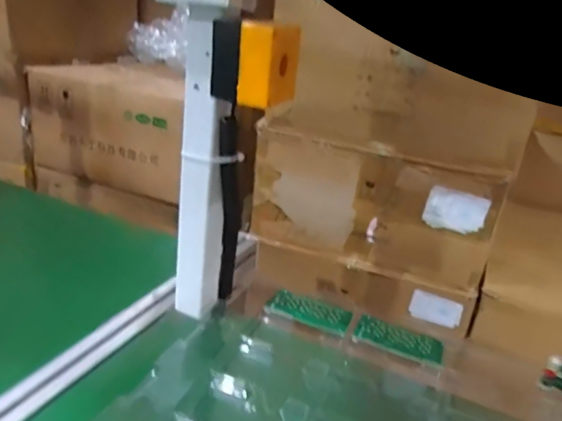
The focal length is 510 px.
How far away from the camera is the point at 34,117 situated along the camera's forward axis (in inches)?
49.18

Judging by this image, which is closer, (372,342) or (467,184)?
(372,342)

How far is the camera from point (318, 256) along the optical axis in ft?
3.722

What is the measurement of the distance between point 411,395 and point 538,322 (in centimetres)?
61.7

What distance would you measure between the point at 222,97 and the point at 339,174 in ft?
1.837

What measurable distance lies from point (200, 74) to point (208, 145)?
2.95 inches

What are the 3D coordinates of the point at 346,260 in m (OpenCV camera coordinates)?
(0.143, 0.111, 1.114)

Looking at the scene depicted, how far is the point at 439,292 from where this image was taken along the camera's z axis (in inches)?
41.98

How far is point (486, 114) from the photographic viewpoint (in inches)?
35.92

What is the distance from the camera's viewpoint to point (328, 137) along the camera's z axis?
1012 mm

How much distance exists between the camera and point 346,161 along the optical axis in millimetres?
1030

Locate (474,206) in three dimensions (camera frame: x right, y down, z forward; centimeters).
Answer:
(36.7, -0.7, 96.3)

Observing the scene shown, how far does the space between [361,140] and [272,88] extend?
1.786ft

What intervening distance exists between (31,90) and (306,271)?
0.779m

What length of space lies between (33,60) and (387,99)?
86.8cm

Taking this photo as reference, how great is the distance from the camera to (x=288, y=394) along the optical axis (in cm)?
51.8

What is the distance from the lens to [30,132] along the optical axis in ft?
4.135

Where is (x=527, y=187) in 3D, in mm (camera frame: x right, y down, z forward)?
(668, -63, 1379)

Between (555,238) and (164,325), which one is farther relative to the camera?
(555,238)

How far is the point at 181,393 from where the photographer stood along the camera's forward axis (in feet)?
1.598

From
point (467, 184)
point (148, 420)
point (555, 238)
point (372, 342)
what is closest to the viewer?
point (148, 420)

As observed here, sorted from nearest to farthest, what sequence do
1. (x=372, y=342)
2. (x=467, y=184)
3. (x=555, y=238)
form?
1. (x=372, y=342)
2. (x=467, y=184)
3. (x=555, y=238)
